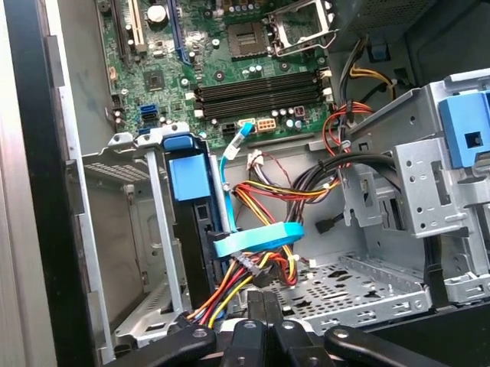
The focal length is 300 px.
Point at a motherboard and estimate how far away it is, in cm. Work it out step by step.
Location: (196, 63)
Opposite edges: (108, 74), (329, 74)
Span in pixels = 329 - 108 = 221 px
Physical span: about 24.0 cm
Depth = focal length * physical span / span in pixels = 300 * 24.0 / 221 = 32.6 cm
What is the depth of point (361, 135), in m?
0.303
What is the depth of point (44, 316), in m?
0.324
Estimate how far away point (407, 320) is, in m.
0.174
